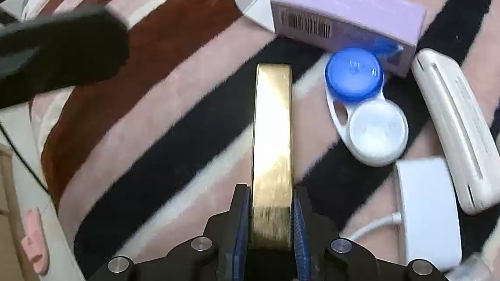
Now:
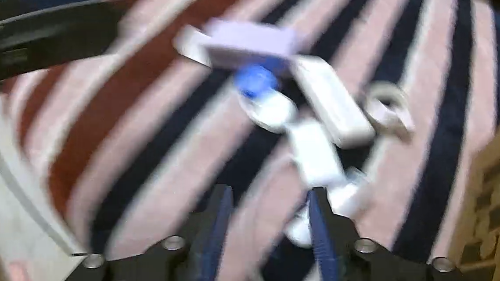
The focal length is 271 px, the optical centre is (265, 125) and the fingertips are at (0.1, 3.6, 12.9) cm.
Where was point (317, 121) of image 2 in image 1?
[438, 158]
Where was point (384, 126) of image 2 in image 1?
out of view
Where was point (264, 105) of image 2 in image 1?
[361, 115]
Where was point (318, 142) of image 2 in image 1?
[435, 196]
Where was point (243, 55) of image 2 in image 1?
[337, 28]
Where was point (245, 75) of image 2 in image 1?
[337, 59]
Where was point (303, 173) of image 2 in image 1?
[405, 242]
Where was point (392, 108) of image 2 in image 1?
out of view
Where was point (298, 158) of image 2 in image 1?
[401, 216]
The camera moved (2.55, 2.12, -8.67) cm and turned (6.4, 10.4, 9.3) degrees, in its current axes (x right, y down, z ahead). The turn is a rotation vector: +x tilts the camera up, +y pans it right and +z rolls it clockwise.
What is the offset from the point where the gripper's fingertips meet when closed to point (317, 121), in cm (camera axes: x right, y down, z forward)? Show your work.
Match in image 1: (438, 158)
Lens distortion: too large to triangulate
Depth ~ 20.0 cm
Right of the camera = (x - centre x) * depth / focal length = (317 - 265) * 20.0 / 271 = 3.8 cm
Down from the camera = (y - centre y) * depth / focal length = (121 - 125) * 20.0 / 271 = -0.3 cm
Offset = (right, down, depth) - fingertips = (3.8, -0.3, 20.0) - (0.1, 3.6, 12.9) = (3.7, -3.9, 7.1) cm
Between the fingers? no
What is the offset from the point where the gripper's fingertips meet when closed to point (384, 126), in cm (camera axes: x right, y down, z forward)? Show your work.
Match in image 1: out of view, so can't triangulate
Depth ~ 19.3 cm
Right of the camera ~ 9.1 cm
Down from the camera ~ 0.0 cm
Offset = (right, down, depth) - fingertips = (9.1, 0.0, 19.3) - (0.1, 3.6, 12.9) = (9.0, -3.6, 6.4) cm
Between the fingers? no
